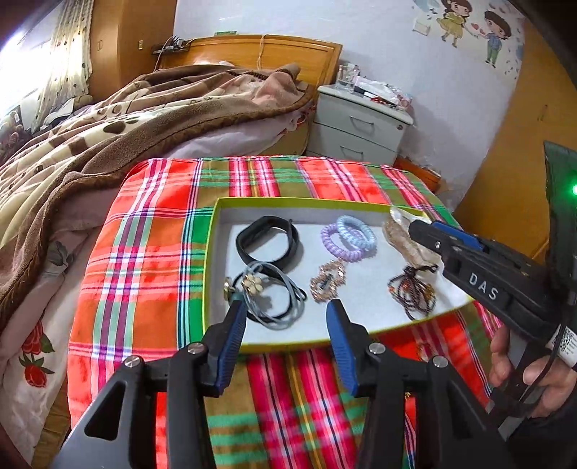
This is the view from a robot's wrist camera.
How far is point (382, 198) from where the picture was taken, in meters? Digits only.
=> 0.33
Of point (315, 344) and point (317, 141), which is a longer way from the camera?
=> point (317, 141)
Using depth, how far is point (236, 336) from point (315, 344), in meters? Digits only.
=> 0.07
In this picture, how far from the camera is point (236, 336), in meters? Digits only.
=> 0.09
Depth-wise, which is further back, point (186, 211) or point (243, 406)?
=> point (186, 211)
What is the Euclidean distance between point (186, 211) and point (243, 406), in meters? Digits only.
=> 0.21
How far into the scene is point (203, 358), counting from the camera, in meters? Digits only.
=> 0.07
